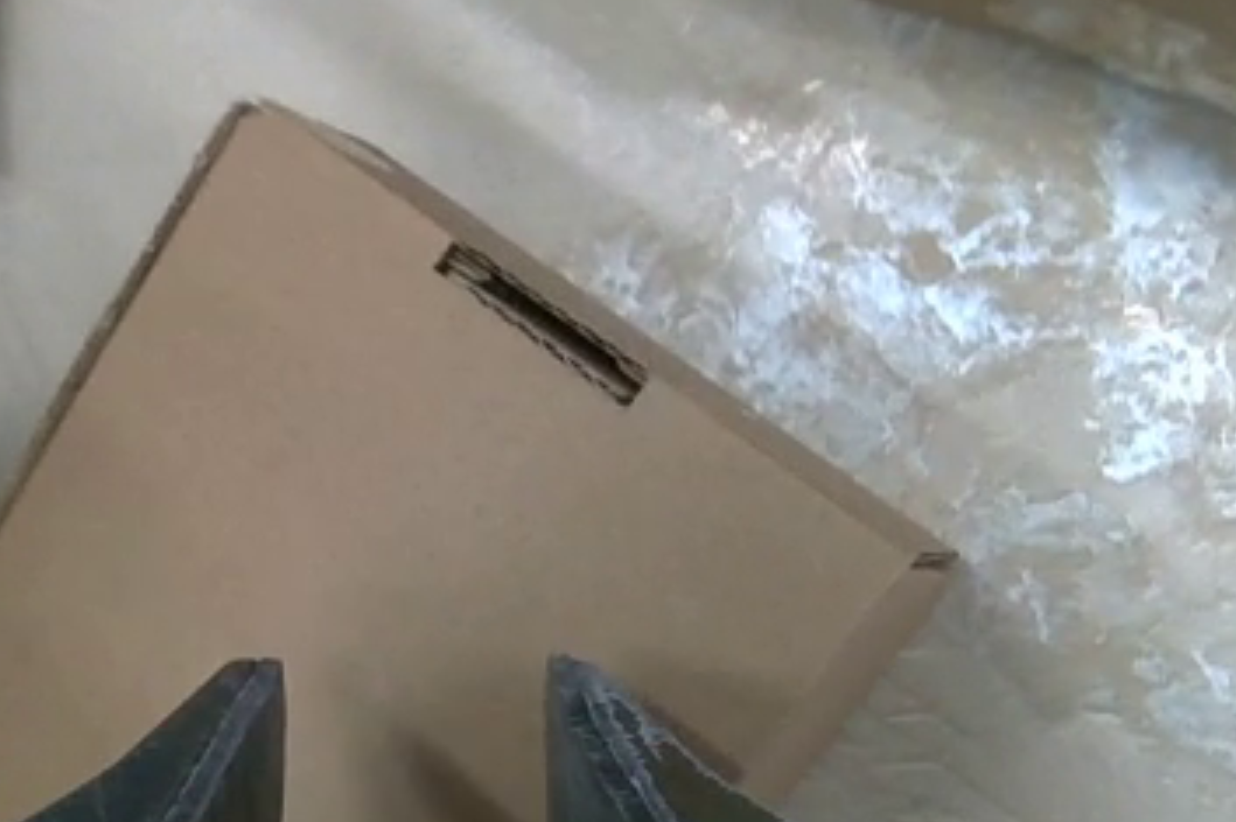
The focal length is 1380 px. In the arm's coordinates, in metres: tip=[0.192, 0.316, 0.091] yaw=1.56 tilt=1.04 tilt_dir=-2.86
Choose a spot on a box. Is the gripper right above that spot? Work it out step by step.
Box: at (348, 442)
Where the gripper would land: (455, 688)
Offset right in the picture: about -0.013 m
Offset up in the picture: about 0.029 m
Picture right, in the arm's axes = (cos(yaw), sin(yaw)) = (cos(1.56), sin(1.56)) = (0.011, 1.000)
Picture up, in the arm's axes = (-sin(yaw), cos(yaw)) = (-1.000, 0.011)
Move = offset right * picture right + offset up * picture up = -0.013 * (0.011, 1.000) + 0.029 * (-1.000, 0.011) = (-0.029, -0.013) m
Target = tip + move = (0.192, 0.316) + (-0.029, -0.013) = (0.163, 0.303) m
Distance to move = sqrt((-0.029)^2 + (-0.013)^2) = 0.032 m
Lined up (within 0.02 m)? 0.032 >= 0.02, so no
